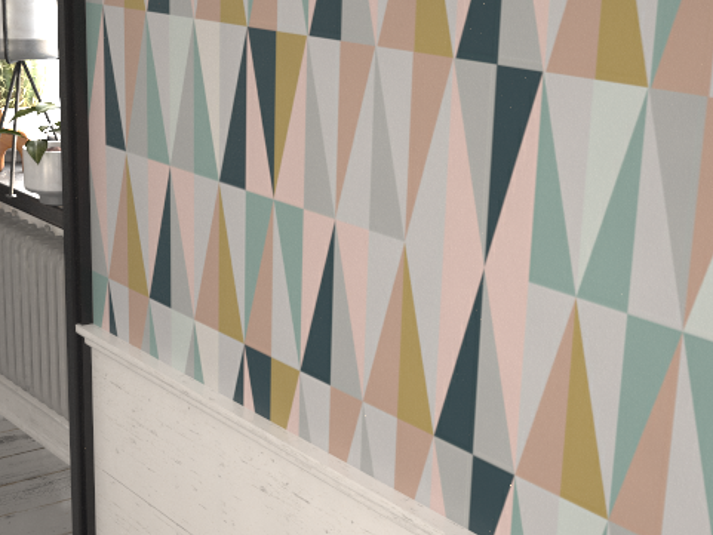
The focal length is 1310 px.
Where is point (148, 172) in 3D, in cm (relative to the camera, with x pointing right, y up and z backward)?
(-35, 16, -223)

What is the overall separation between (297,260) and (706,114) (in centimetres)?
76

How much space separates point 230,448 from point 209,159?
0.47 m

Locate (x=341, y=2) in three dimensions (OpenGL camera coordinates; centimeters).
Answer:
(-2, 35, -175)

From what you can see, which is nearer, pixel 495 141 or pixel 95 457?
pixel 495 141

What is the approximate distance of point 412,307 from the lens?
1721mm

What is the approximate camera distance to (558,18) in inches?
57.2

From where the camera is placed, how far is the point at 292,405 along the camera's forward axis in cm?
198

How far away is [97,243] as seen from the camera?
242cm

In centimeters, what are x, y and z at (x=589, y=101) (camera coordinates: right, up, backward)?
(25, 18, -143)

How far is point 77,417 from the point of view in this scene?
2.52 m

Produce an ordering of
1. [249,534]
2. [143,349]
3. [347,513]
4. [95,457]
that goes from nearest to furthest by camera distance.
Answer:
1. [347,513]
2. [249,534]
3. [143,349]
4. [95,457]

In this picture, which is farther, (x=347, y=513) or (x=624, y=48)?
(x=347, y=513)

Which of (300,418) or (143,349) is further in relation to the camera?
(143,349)

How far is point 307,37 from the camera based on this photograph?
1.82m

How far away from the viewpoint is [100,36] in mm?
2299

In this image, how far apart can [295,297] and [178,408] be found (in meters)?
0.43

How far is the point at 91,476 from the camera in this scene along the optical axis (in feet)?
8.38

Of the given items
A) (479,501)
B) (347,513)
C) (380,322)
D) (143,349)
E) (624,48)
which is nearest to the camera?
(624,48)

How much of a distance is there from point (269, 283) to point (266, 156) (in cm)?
19

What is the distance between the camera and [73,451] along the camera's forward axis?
2.55m

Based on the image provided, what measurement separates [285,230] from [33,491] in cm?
150

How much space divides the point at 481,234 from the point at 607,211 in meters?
0.20
